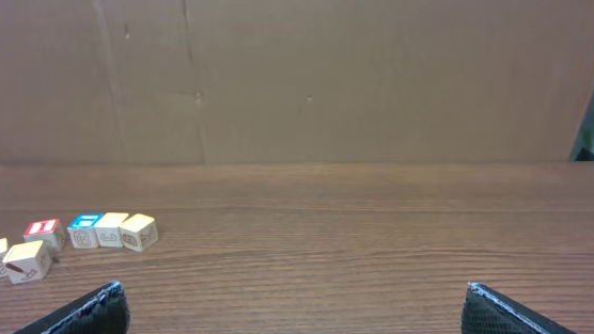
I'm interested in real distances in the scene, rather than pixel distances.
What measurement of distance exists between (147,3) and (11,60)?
0.27 meters

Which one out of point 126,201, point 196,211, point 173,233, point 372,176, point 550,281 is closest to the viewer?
point 550,281

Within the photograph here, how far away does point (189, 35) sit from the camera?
54.8 centimetres

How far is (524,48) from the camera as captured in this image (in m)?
0.55

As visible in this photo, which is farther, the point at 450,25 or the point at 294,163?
the point at 294,163

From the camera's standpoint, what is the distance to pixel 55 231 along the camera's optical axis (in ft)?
1.31

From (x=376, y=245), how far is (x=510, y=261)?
0.14 meters

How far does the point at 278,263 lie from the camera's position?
1.269ft

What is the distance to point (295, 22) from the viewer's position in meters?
0.54

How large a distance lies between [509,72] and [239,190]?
0.47 m

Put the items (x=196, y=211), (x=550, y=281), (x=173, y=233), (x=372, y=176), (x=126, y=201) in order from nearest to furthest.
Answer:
(x=550, y=281), (x=173, y=233), (x=196, y=211), (x=126, y=201), (x=372, y=176)

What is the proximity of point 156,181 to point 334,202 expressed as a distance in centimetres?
30.2

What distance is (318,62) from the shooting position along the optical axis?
56.2cm

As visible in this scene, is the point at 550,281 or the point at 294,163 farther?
the point at 294,163

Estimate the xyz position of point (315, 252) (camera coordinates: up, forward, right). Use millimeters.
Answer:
(-100, 404, 22)

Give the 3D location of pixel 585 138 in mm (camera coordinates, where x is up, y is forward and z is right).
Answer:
(52, 629, 523)

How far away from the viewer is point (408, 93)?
58.0 centimetres

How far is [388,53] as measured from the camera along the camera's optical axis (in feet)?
1.82

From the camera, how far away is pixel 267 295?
343 mm

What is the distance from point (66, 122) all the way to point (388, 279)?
1.990ft

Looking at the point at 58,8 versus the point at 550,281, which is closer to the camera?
the point at 550,281

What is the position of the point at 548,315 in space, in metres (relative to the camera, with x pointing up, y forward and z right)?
(-0.136, 0.314, 0.230)

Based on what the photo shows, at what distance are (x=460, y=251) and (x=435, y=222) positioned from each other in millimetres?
62
